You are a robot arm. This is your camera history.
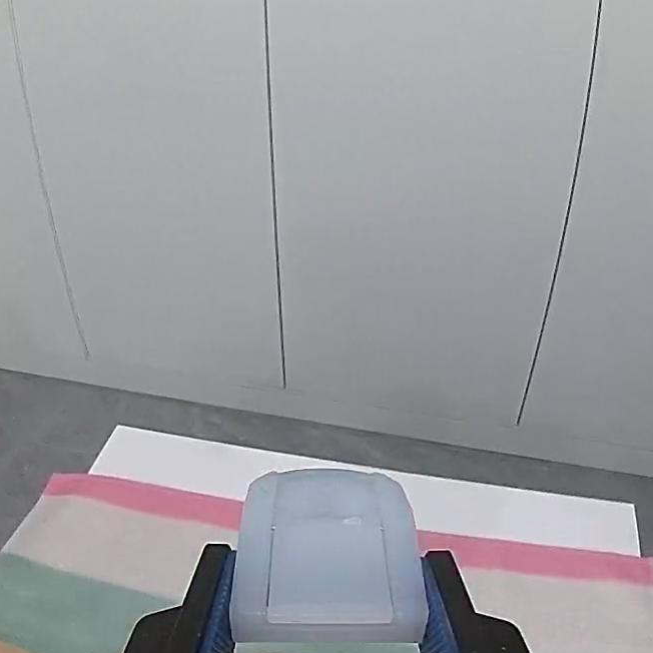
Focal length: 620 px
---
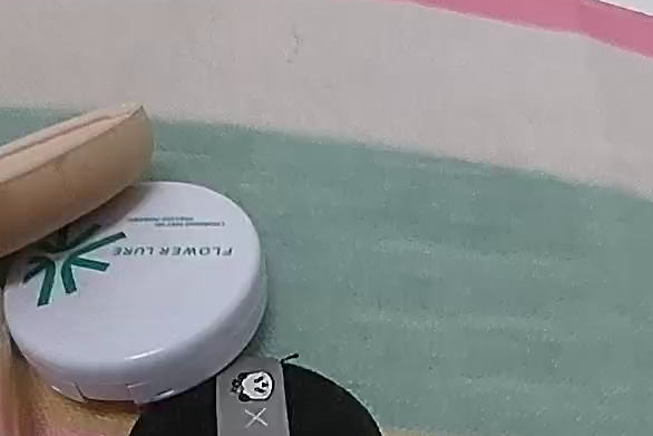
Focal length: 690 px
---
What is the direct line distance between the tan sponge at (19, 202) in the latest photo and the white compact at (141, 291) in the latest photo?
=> 31 millimetres
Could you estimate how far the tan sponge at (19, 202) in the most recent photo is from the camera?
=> 133 millimetres
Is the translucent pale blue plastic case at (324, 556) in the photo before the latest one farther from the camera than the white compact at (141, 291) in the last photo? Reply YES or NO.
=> NO
